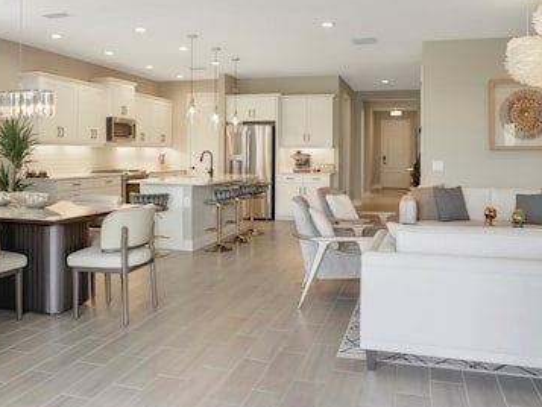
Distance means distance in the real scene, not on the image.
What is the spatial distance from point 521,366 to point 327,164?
8.35 meters

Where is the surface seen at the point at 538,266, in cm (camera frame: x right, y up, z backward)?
(138, -33, -334)

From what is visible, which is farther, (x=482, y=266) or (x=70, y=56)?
(x=70, y=56)

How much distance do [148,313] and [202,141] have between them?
7224 mm

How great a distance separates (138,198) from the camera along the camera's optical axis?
7.27m

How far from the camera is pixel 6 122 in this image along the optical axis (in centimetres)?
679

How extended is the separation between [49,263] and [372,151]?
51.1 ft

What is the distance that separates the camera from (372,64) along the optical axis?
33.1 feet

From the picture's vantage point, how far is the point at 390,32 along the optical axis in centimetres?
746

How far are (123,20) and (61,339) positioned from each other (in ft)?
12.9

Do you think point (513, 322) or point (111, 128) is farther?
point (111, 128)

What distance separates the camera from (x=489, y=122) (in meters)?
7.97

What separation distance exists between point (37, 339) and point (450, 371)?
2620 mm

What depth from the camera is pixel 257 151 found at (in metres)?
11.2

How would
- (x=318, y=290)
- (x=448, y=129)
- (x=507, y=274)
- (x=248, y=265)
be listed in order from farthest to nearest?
(x=448, y=129), (x=248, y=265), (x=318, y=290), (x=507, y=274)

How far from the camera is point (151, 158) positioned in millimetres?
11493

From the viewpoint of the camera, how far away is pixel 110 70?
9.95 metres

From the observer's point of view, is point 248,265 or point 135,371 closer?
point 135,371

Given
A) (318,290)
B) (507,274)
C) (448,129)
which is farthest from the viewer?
(448,129)

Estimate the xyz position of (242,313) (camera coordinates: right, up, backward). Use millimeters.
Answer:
(-235, -867, -4772)

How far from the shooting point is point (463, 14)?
658 cm

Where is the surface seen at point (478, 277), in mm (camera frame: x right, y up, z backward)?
(1108, -396, -3406)

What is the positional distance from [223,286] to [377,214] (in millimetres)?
5341
